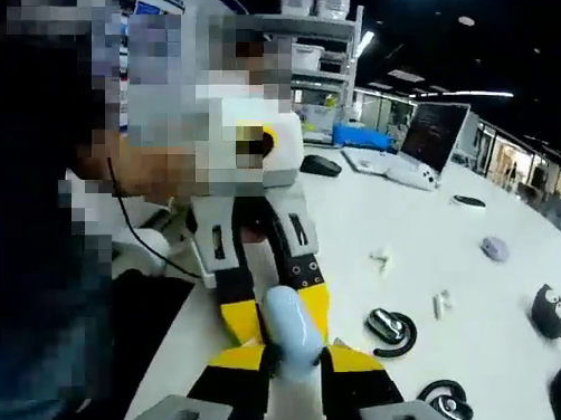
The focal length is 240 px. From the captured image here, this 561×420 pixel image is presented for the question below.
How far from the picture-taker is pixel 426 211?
372 mm

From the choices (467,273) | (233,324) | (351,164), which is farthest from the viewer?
(351,164)

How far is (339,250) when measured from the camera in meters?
0.243

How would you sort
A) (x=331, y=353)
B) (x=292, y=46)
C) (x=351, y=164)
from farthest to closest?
(x=292, y=46), (x=351, y=164), (x=331, y=353)

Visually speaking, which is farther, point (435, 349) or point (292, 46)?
point (292, 46)

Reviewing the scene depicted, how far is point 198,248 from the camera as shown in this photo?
0.472 ft

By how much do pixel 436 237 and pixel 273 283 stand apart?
0.822ft

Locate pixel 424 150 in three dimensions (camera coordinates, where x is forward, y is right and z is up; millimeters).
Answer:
(640, 452, 204)

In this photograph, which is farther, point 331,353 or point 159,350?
point 159,350

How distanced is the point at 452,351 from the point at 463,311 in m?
0.057

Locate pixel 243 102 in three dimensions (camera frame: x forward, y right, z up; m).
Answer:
(0.126, -0.022, 0.062)

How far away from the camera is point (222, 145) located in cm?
13.6

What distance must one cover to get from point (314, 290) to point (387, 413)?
94 mm

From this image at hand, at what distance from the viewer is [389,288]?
0.190m

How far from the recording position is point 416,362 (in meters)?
0.117

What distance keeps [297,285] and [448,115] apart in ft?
2.317

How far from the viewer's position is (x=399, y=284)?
195 millimetres

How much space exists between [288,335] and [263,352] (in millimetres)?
15

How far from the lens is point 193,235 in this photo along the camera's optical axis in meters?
0.151

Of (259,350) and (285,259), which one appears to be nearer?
(259,350)

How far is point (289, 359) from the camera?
0.095m

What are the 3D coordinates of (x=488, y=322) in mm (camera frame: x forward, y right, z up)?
(138, 196, -101)
